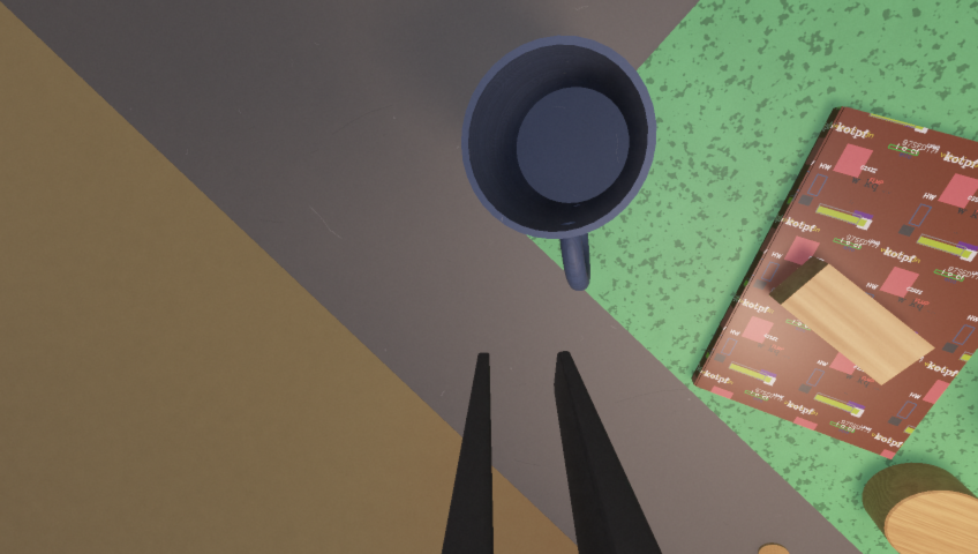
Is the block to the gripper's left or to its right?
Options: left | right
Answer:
right
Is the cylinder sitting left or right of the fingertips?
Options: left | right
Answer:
right
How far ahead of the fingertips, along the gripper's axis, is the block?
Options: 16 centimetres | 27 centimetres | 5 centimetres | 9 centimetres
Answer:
9 centimetres
